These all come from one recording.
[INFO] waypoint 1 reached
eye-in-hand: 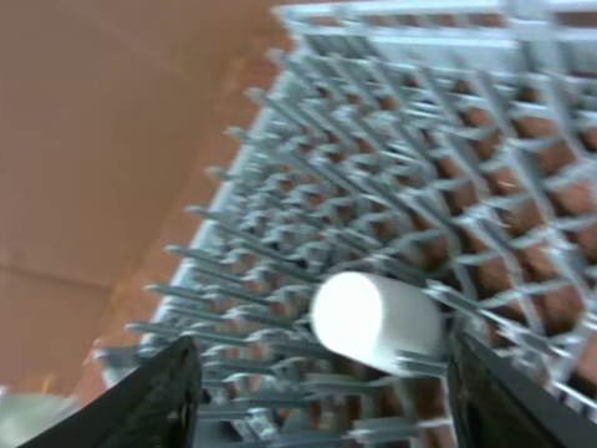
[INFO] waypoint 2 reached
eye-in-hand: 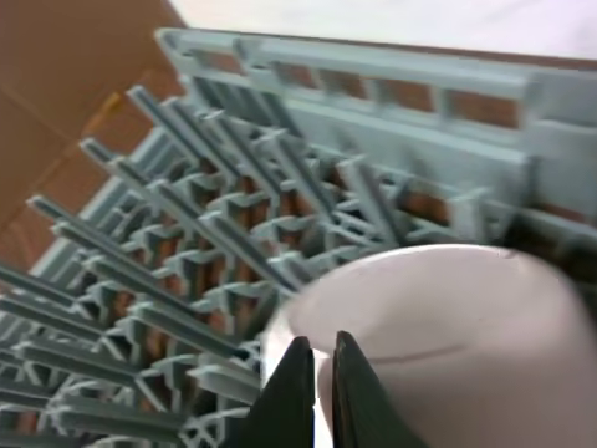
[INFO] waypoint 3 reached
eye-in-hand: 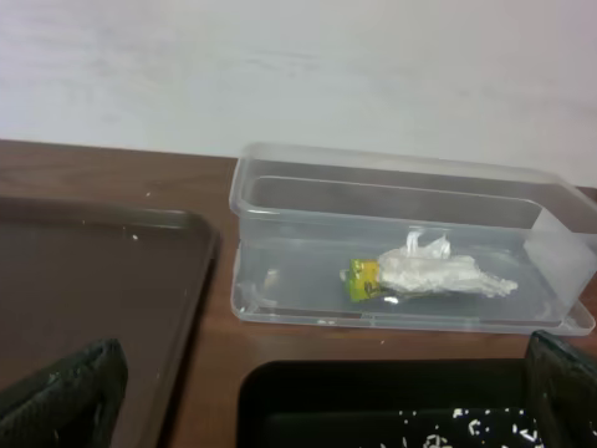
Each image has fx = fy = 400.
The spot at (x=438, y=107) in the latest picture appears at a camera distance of 56.7 cm.
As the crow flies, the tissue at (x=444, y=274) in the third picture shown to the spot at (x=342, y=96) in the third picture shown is 32.5 cm.
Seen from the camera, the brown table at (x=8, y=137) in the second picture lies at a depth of 47.3 cm.
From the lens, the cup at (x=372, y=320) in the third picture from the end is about 27.0 cm away.
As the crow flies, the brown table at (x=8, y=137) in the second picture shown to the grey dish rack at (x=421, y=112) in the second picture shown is 47.7 cm.
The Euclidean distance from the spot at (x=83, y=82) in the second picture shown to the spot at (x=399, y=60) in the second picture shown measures 45.5 cm.
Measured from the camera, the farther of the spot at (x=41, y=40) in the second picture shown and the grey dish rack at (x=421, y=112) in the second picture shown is the spot at (x=41, y=40) in the second picture shown.
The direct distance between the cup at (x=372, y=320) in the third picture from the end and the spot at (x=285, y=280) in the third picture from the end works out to 20.8 cm.
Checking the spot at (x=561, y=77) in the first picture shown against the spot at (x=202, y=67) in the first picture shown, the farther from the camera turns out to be the spot at (x=202, y=67) in the first picture shown.
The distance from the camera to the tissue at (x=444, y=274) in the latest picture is 32.5 cm.
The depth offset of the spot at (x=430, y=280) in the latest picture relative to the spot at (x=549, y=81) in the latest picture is -22.4 cm.
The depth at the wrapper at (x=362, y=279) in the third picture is 33.2 cm.
